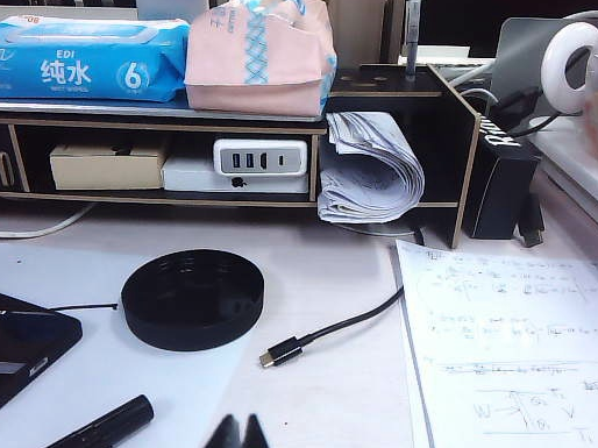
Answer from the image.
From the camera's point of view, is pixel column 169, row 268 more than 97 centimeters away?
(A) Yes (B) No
(B)
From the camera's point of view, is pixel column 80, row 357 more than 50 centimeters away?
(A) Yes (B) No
(B)
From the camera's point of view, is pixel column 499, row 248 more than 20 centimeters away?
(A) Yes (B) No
(A)
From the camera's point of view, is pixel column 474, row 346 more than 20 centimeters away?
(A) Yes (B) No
(A)
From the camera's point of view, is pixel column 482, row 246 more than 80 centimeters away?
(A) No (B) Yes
(A)
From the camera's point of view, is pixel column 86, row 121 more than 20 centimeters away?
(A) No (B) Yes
(B)
